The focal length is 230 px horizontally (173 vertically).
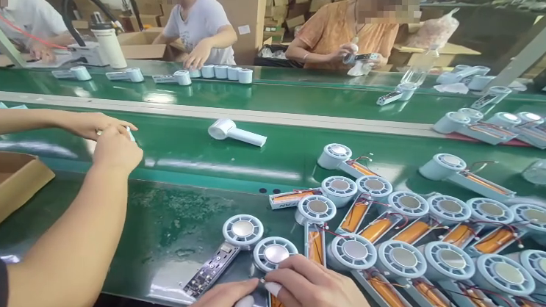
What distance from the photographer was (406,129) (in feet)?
2.43

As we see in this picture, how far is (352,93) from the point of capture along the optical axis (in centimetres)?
124.2

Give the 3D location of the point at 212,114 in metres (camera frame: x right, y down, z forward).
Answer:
(-0.188, -0.160, 0.713)

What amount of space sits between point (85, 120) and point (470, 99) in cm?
134.8

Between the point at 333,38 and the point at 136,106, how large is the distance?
36.46 inches

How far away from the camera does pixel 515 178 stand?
0.62m

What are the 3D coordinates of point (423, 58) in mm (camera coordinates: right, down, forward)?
(591, -495, 1055)

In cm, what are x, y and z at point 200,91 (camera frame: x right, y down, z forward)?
(-33.4, -37.3, 106.0)

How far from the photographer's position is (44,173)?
1.371ft

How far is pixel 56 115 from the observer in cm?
46.3

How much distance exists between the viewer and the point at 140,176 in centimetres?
47.2

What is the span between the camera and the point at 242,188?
46.8 cm

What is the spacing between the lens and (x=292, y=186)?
489 mm

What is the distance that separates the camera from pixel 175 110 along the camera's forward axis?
2.473 ft

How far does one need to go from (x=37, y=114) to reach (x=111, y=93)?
90.5 centimetres
